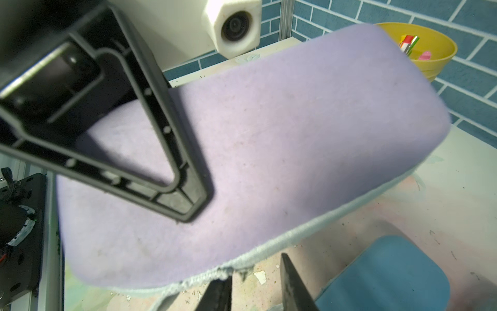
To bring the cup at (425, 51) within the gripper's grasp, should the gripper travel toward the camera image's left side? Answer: no
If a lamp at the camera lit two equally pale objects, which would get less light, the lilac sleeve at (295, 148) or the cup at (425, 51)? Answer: the cup
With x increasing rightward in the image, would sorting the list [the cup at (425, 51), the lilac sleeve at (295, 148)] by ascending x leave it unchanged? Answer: no
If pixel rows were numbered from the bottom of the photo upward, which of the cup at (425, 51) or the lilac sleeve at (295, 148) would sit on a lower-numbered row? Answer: the lilac sleeve
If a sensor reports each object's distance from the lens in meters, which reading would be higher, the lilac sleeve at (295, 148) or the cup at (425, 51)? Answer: the cup
